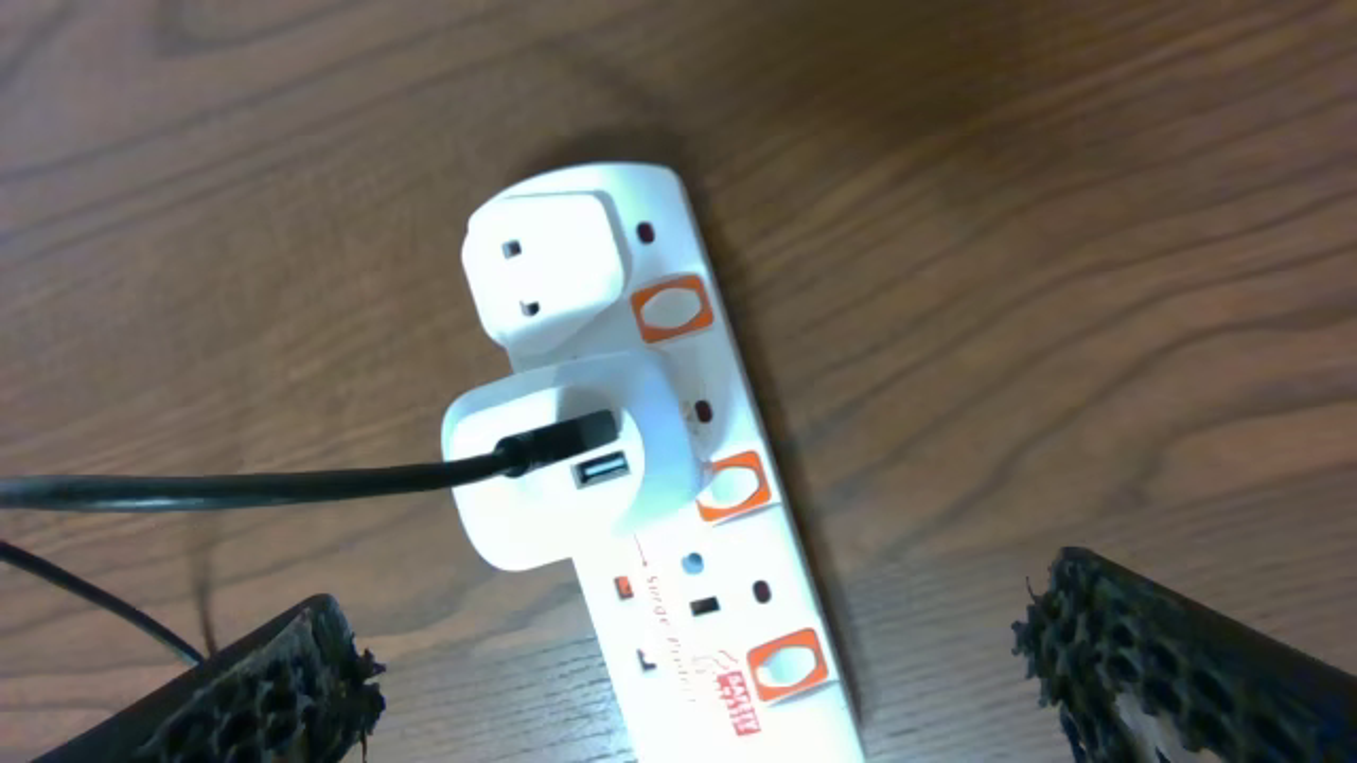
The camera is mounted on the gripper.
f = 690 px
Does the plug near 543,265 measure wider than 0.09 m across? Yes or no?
no
